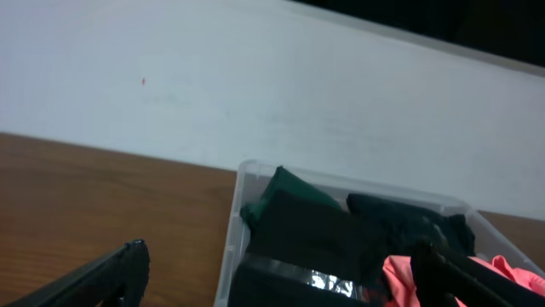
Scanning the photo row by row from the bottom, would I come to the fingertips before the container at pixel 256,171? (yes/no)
Yes.
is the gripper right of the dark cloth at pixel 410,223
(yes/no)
No
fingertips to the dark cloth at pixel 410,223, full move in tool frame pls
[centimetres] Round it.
Using the gripper's own axes, the move from the fingertips to the dark cloth at pixel 410,223 is 18 cm to the right, 17 cm down and 22 cm forward.
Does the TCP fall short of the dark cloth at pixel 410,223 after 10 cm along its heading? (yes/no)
Yes
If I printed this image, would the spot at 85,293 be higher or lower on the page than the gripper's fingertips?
In the image, the spot at 85,293 appears lower than the gripper's fingertips.
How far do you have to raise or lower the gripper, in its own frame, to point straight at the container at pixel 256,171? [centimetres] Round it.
The up/down offset of the container at pixel 256,171 from the tool axis, in the gripper's own frame, is 14 cm down.
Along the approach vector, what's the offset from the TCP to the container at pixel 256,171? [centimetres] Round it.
In the pointing direction, the distance still to close between the jaws and the container is 29 cm.
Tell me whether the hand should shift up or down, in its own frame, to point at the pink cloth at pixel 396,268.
In the gripper's own frame, the vertical direction toward the pink cloth at pixel 396,268 is down.
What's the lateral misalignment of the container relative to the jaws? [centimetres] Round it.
Laterally, the container lies away from the gripper tips by 3 cm to the left.
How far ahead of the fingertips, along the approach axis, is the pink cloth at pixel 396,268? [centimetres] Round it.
The approach depth from the fingertips to the pink cloth at pixel 396,268 is about 15 cm.
